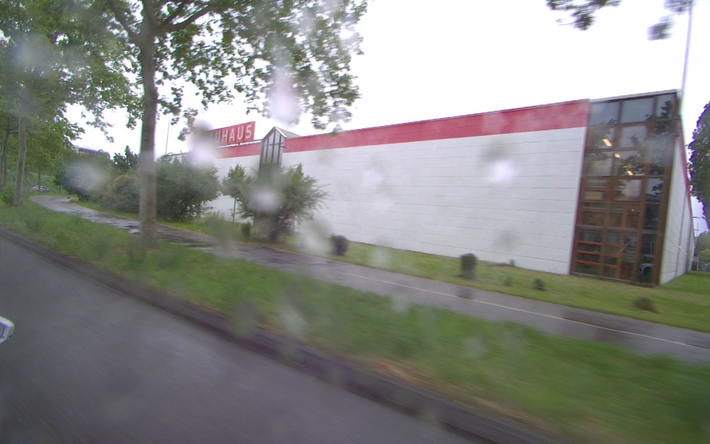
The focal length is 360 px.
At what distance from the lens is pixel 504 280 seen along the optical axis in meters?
13.0

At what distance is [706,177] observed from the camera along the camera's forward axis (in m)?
54.4

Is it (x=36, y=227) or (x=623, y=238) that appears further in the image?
(x=623, y=238)

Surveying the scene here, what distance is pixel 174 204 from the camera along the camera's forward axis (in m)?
23.1

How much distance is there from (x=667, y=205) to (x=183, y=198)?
27.0m

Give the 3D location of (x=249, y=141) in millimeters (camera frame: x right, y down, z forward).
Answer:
(-12414, -10065, 42086)

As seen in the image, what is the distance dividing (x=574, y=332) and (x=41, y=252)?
1210cm

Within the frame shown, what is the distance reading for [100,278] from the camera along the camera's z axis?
22.7 feet

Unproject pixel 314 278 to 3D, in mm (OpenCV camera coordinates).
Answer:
(-1058, 1137, 9210)

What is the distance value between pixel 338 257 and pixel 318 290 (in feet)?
23.2

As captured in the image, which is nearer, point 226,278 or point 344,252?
point 226,278

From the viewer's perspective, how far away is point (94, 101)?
18.5m

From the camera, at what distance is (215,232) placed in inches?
781

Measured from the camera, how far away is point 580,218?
19.1m

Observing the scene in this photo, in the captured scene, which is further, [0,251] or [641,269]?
[641,269]

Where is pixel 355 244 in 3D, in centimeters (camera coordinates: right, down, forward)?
(-5, 87, 2577)

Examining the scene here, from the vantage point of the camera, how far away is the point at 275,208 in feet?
54.9

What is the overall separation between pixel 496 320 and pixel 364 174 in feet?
75.3

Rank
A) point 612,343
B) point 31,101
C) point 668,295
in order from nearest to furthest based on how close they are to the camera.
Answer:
1. point 612,343
2. point 668,295
3. point 31,101

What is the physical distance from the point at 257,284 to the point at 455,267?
10320 mm

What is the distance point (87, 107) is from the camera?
18333mm

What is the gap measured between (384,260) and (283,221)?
5.55 meters

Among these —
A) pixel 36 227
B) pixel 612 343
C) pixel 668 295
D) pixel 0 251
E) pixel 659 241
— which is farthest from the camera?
pixel 659 241
